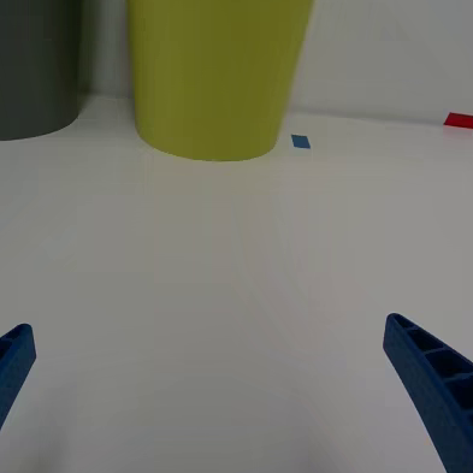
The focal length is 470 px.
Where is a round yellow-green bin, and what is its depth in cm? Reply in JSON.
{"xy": [218, 11], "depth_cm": 39.2}
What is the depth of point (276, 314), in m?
0.287
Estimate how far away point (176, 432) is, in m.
0.214
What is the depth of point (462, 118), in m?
0.642
